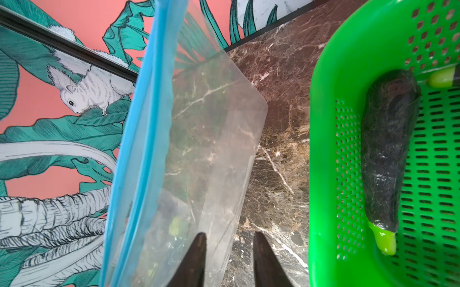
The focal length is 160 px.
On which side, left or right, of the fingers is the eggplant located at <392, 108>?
right

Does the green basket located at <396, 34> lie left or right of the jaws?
right

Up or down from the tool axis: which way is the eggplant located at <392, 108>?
up

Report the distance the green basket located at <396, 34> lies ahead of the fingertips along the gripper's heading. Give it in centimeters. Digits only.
10.0

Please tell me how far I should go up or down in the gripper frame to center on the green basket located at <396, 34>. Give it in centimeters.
10.7 up

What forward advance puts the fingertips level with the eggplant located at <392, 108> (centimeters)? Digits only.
8.8

